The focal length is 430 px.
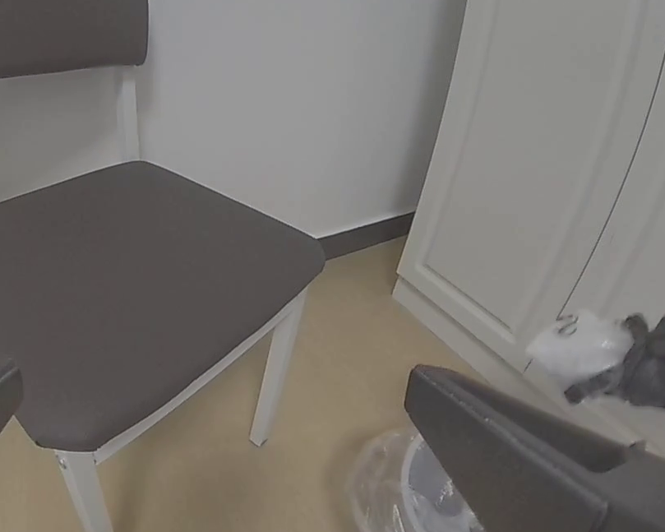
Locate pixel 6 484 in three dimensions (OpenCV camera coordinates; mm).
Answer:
(-493, 396, 550)

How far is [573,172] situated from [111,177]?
79.2 centimetres

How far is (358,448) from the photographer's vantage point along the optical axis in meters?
0.819

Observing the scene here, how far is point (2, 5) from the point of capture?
0.331 metres

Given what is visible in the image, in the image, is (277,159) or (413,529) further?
(277,159)

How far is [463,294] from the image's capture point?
1024 mm

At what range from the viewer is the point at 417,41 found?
3.420 feet

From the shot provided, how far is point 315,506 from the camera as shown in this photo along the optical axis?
70.3 centimetres

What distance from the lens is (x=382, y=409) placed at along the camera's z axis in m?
0.907

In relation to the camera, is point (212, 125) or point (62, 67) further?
point (212, 125)

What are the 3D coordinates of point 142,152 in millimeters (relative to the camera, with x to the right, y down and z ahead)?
(-358, -210, 737)

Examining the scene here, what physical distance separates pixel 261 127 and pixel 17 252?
2.002 feet

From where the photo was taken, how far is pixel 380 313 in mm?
1159

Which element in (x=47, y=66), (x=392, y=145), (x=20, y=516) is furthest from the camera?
(x=392, y=145)

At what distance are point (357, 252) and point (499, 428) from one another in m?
1.290

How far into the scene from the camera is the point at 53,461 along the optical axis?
0.616 metres

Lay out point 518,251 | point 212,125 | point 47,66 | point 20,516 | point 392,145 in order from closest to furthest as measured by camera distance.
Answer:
point 47,66, point 20,516, point 212,125, point 518,251, point 392,145

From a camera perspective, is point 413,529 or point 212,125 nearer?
point 413,529

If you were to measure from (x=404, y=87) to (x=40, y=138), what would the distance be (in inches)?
35.83

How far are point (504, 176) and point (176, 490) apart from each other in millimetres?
830

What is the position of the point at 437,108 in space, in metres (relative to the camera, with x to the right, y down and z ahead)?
(0.334, -0.456, 1.257)

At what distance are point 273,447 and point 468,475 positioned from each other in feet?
2.481

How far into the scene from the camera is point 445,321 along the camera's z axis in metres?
1.093
